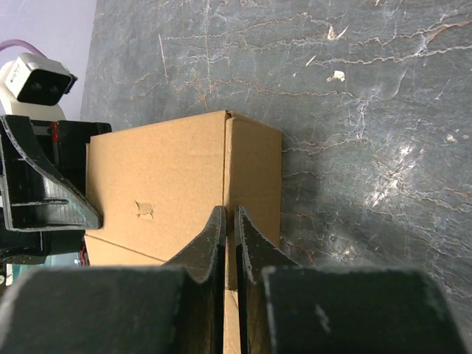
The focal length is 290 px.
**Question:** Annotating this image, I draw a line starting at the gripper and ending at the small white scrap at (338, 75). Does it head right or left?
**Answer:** right

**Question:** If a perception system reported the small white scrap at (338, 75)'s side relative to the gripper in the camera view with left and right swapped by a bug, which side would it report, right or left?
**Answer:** left

